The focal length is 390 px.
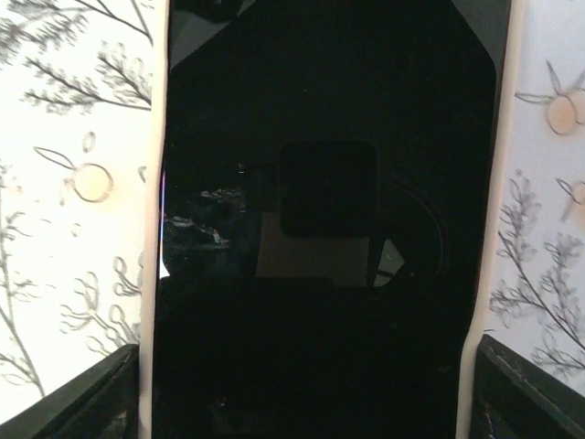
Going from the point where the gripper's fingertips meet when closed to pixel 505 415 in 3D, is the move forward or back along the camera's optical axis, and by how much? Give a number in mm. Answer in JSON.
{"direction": "back", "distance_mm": 24}

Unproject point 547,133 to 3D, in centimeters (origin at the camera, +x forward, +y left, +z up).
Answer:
(10.6, -7.0, 2.3)

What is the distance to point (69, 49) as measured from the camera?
0.294 feet

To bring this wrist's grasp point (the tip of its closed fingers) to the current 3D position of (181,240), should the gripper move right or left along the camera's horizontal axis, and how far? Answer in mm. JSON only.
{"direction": "left", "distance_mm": 27}

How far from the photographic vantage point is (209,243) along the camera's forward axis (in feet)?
0.288

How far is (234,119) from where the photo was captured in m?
0.087

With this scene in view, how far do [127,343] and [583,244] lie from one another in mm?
125

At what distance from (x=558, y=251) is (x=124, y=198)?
118mm

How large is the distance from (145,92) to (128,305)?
0.051 metres

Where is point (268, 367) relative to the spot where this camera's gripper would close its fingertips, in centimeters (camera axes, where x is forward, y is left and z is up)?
(-0.4, 0.8, 0.1)

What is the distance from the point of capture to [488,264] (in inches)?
3.98

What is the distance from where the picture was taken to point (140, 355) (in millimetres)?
92

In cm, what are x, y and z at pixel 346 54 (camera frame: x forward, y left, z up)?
(8.8, -1.2, 3.7)

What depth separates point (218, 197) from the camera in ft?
0.286

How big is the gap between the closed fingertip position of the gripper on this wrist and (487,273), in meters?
0.053

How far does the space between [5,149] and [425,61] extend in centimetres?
9.9

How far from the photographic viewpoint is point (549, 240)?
10.9 cm

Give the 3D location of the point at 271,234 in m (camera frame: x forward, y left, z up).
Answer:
(0.088, 0.005, -0.003)

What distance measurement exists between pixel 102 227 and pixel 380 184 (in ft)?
0.218

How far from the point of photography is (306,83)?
3.44 inches

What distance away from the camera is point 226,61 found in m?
0.086

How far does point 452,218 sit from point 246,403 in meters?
0.066
